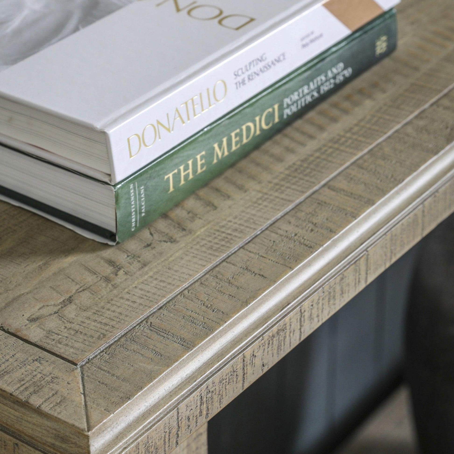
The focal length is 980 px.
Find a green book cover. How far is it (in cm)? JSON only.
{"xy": [248, 128], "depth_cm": 64.8}
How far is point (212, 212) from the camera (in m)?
0.620
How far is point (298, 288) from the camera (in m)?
0.574
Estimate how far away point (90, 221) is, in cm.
59.7
